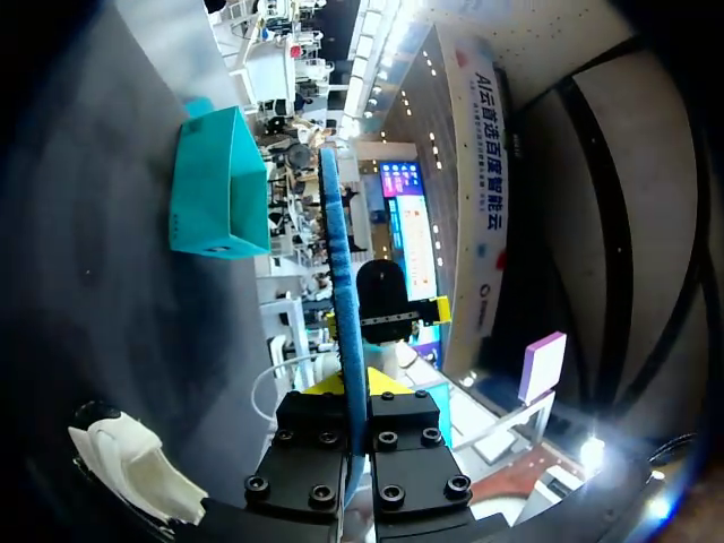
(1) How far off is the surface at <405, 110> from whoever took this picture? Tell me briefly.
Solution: The depth at the surface at <405, 110> is 5.64 m.
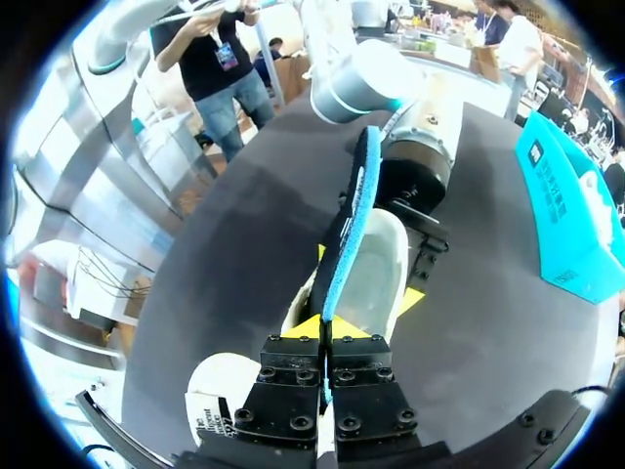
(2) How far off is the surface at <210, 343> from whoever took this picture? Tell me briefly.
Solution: The depth at the surface at <210, 343> is 0.23 m.
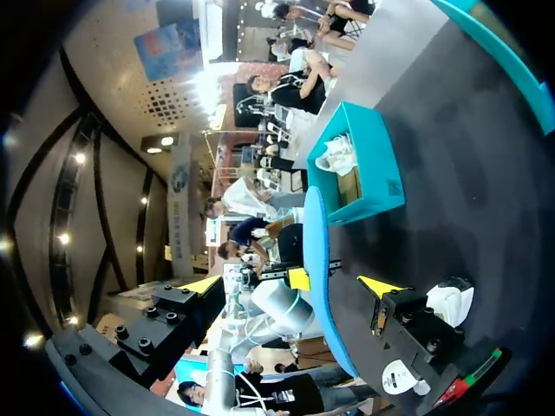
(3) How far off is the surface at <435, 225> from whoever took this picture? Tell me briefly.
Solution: The depth at the surface at <435, 225> is 0.30 m.
